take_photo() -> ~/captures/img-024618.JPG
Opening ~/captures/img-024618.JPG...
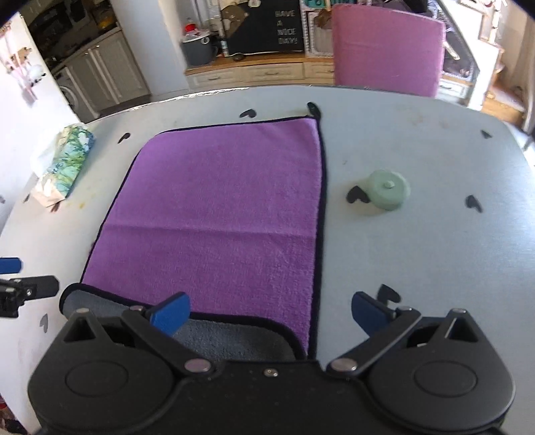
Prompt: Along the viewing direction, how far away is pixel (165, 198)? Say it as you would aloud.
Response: Twenty-nine centimetres

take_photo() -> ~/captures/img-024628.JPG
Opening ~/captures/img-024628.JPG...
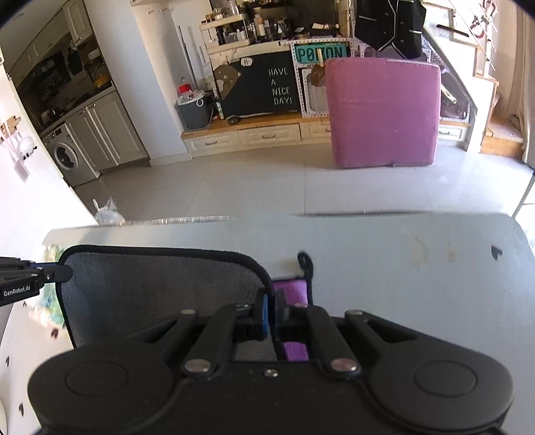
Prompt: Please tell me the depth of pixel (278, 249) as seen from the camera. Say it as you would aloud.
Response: Thirty-six centimetres

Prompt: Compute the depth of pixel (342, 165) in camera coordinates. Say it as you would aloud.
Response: One hundred fifty-seven centimetres

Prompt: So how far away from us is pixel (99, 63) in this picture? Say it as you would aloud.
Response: One hundred thirty-seven centimetres

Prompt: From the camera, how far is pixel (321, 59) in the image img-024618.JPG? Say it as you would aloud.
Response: One hundred forty-seven centimetres

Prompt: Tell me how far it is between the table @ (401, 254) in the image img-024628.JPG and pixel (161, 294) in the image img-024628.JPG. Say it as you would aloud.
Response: Thirty centimetres

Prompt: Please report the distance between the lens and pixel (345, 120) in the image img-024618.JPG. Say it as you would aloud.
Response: Thirty-three centimetres

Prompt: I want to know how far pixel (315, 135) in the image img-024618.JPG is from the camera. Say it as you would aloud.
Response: Thirty-one centimetres

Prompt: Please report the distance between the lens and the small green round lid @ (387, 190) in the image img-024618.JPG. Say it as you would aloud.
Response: Twenty-four centimetres

